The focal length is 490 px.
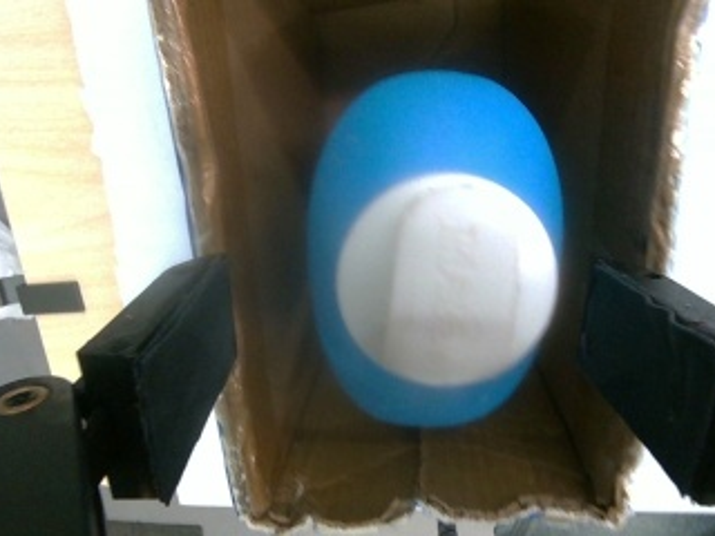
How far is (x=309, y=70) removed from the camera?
0.21 meters

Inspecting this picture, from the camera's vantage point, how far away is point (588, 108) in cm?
12.5

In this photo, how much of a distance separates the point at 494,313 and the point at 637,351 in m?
0.03

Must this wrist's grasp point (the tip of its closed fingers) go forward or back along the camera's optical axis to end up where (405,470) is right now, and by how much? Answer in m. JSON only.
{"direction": "forward", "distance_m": 0.021}

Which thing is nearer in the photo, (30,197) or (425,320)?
(425,320)

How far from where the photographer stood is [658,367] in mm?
74

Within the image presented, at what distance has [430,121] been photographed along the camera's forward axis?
0.09 meters

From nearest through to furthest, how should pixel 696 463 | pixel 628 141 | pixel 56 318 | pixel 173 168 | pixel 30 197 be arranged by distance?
pixel 696 463
pixel 628 141
pixel 173 168
pixel 30 197
pixel 56 318

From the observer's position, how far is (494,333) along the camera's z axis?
7.5 cm

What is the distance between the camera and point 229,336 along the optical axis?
93mm

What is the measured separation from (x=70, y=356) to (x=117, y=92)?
18.7cm

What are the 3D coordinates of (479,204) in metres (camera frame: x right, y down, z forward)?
(0.018, -0.009, 0.071)

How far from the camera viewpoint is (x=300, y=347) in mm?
170

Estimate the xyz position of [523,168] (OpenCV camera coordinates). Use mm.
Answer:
(31, -19, 90)

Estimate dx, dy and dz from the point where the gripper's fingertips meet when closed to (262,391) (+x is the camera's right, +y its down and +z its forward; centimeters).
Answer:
(-3.6, 2.6, 2.0)

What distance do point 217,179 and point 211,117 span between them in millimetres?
14

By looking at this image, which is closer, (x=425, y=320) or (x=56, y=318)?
(x=425, y=320)

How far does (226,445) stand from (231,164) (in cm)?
7.0

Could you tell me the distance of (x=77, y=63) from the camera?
27.6 cm

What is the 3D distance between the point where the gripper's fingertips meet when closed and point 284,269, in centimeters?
5.7

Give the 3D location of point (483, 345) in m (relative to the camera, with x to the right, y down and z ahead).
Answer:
(0.020, 0.012, 0.076)

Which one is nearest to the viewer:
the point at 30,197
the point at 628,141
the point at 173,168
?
the point at 628,141

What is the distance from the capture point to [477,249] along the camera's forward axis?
7.3cm

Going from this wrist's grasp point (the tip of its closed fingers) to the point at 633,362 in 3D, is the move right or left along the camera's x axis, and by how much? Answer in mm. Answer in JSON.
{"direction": "right", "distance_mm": 35}

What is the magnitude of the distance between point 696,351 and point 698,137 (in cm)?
22.1

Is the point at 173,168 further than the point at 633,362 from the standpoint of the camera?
Yes

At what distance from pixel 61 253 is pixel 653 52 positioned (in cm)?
33.6
